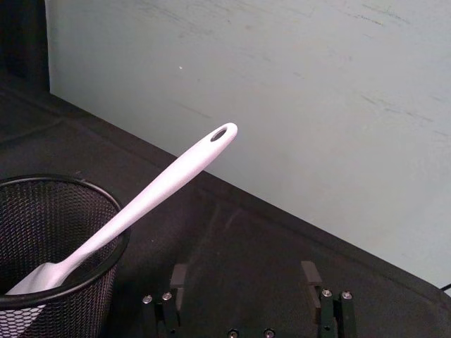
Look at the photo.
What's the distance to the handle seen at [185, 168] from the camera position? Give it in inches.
5.6 in.
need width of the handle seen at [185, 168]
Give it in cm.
1.1 cm.
